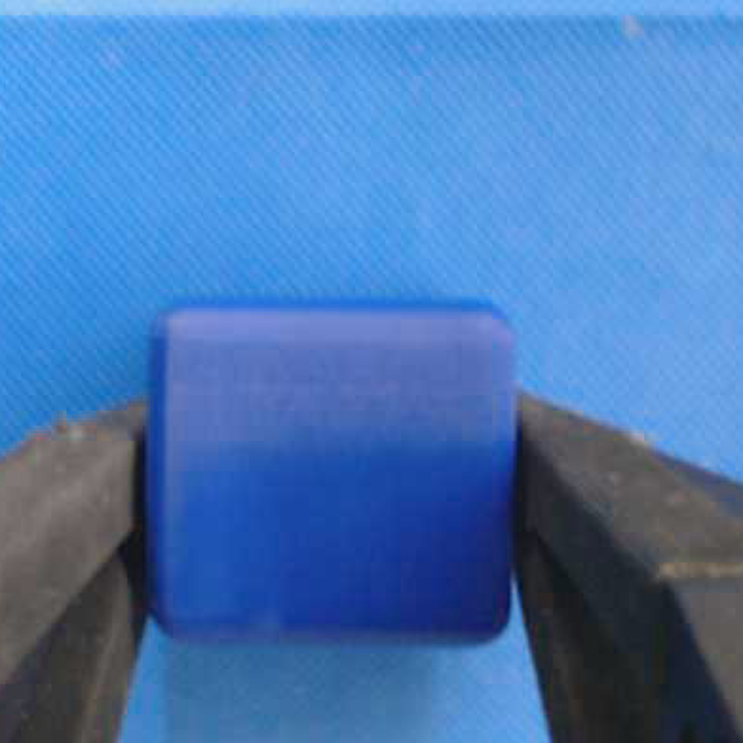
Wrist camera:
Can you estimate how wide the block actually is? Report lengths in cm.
4.0 centimeters
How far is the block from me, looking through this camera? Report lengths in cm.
13.3 centimeters
